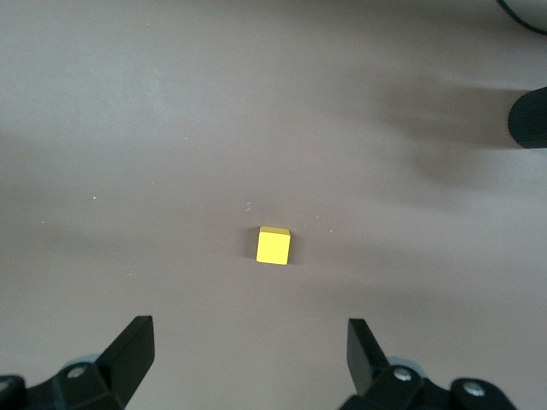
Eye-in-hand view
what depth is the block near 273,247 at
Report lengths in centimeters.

52.8 cm

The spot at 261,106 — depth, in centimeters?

54.4 cm

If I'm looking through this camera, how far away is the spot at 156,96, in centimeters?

54.1 cm

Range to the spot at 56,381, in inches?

4.0 in

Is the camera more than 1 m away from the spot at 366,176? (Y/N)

N

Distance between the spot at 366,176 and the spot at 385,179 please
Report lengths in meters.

0.034 m

